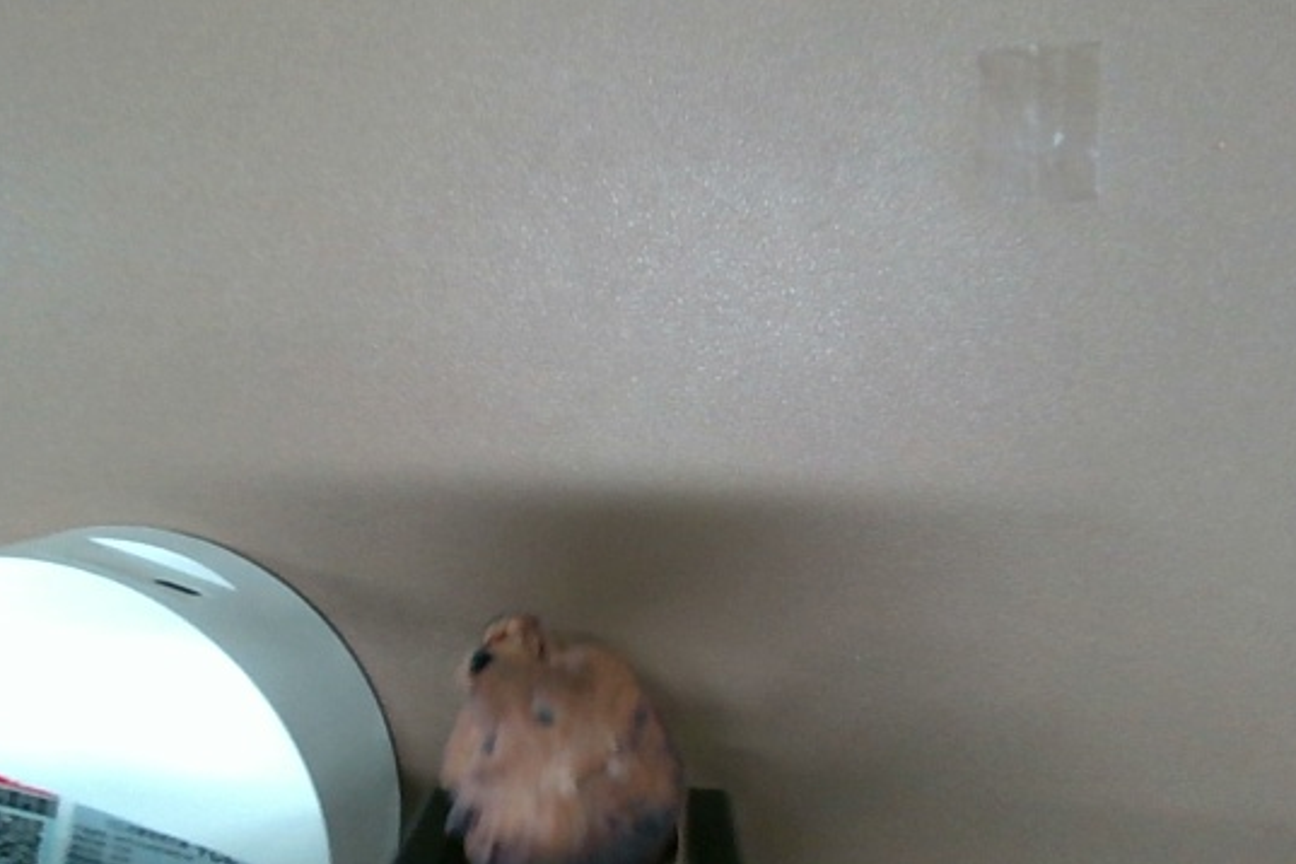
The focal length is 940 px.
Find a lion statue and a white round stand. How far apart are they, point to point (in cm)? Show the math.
Lion statue: at (558, 783), depth ≈ 13.4 cm
White round stand: at (121, 746), depth ≈ 16.7 cm
Gap across the image ≈ 8.2 cm
Depth gap = 16.7 - 13.4 = 3.3 cm
Distance = sqrt(gap across the image^2 + depth gap^2) = sqrt(8.2^2 + 3.3^2) = 8.8 cm
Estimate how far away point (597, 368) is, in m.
0.19
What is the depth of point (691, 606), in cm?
19.1
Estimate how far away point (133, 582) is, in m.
0.16
